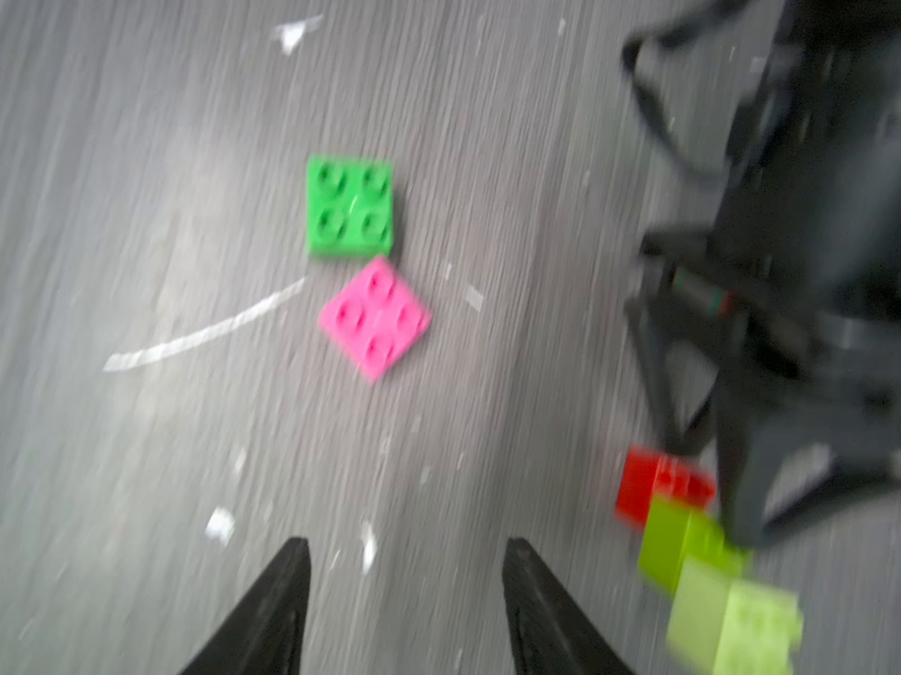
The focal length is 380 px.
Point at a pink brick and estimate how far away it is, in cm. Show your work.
Location: (374, 319)
Edge pixels: (344, 349), (408, 287)
Size in the image = √((408 − 344)² + (349 − 287)²) = 89 px
Physical size ≈ 3.3 cm
Depth = focal length × physical size ÷ size in the image = 380 × 3.3 ÷ 89 = 14.1 cm
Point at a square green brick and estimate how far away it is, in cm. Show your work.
Location: (351, 188)
Edge pixels: (307, 206), (392, 206)
Size in the image = 392 − 307 = 85 px
Physical size ≈ 3.1 cm
Depth = focal length × physical size ÷ size in the image = 380 × 3.1 ÷ 85 = 13.9 cm
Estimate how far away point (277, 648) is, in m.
0.074
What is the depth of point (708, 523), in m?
0.150
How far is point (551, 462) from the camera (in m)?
0.179
